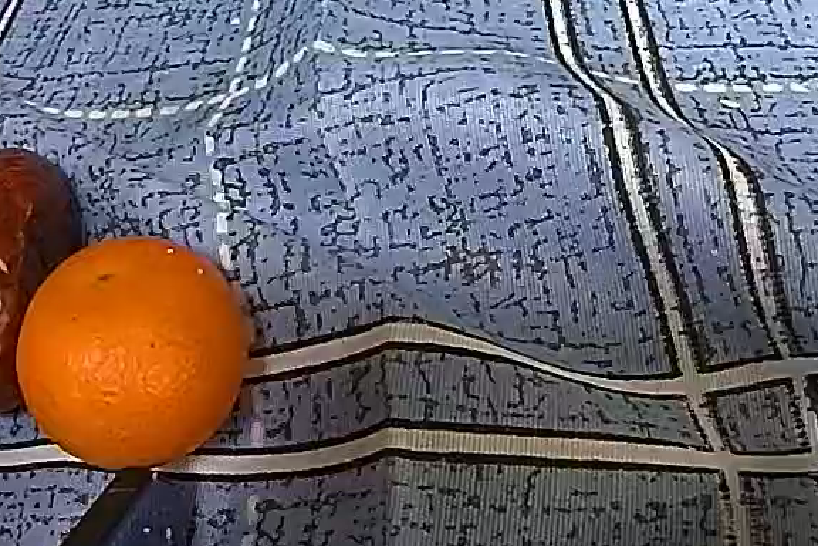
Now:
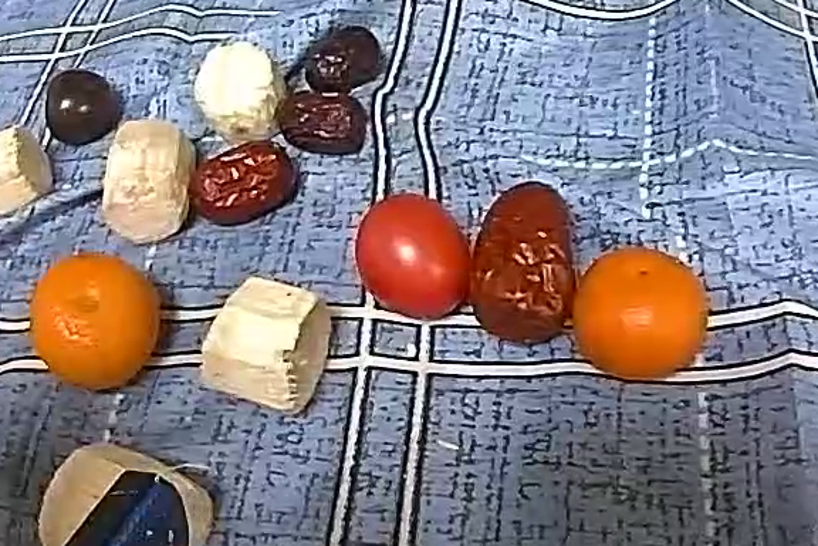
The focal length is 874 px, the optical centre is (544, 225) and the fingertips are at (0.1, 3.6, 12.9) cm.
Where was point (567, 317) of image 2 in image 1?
[13, 371]
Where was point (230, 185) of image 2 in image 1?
out of view
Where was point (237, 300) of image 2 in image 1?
out of view
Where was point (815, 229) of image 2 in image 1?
[482, 175]
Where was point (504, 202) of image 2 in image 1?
out of view
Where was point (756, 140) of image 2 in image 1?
[403, 34]
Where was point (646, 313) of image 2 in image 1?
[104, 356]
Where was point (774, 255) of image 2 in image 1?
[421, 227]
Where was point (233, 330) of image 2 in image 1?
out of view
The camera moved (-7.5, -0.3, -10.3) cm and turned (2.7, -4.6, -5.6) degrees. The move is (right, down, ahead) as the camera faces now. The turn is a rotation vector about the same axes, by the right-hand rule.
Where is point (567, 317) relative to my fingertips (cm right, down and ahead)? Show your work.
In image 1: (13, 371)
Lens distortion: too large to triangulate
Depth ≈ 21.7 cm
Right of the camera = (x - centre x) * depth / focal length = (567 - 544) * 21.7 / 874 = 0.6 cm
Down from the camera = (y - centre y) * depth / focal length = (317 - 225) * 21.7 / 874 = 2.3 cm
From the fingertips = (right, down, depth) - fingertips = (0.6, 2.3, 21.7) - (0.1, 3.6, 12.9) = (0.5, -1.3, 8.8) cm
Between the fingers? no
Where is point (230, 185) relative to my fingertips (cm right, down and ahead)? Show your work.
In image 1: out of view, so can't triangulate
Depth ≈ 24.3 cm
Right of the camera ≈ -9.1 cm
Down from the camera ≈ -1.2 cm
From the fingertips = (right, down, depth) - fingertips = (-9.1, -1.2, 24.3) - (0.1, 3.6, 12.9) = (-9.2, -4.8, 11.4) cm
Between the fingers? no
